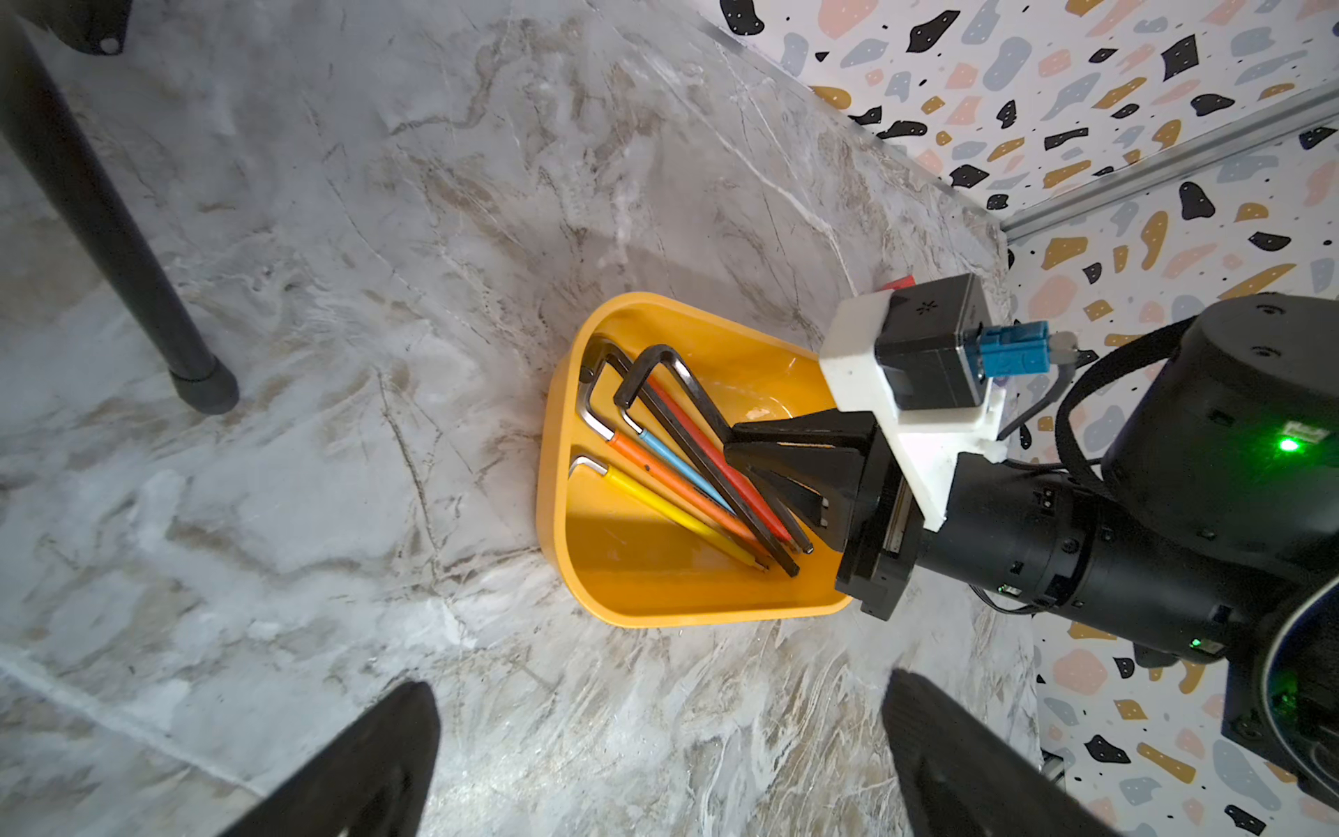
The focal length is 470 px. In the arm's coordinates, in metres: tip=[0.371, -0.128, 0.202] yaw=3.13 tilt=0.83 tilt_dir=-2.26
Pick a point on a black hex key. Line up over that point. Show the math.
Black hex key: pixel (699, 398)
Spot straight below the gripper: (463, 583)
Error right in the image ≈ 0.115 m
Error up in the image ≈ 0.095 m
Image right, in the arm's axes = (cos(yaw), sin(yaw)) = (cos(3.13), sin(3.13)) = (-1.000, 0.012)
Image up, in the arm's axes = (-sin(yaw), cos(yaw)) = (-0.012, -1.000)
Move = error right × image right + error up × image up = 0.115 × (-1.000, 0.012) + 0.095 × (-0.012, -1.000) = (-0.116, -0.094) m
Target = tip + move = (0.371, -0.128) + (-0.116, -0.094) = (0.255, -0.222) m
Distance to move = √((-0.116)² + (-0.094)²) = 0.149 m
Lined up already (within 0.02 m)? 0.149 ≥ 0.02, so no
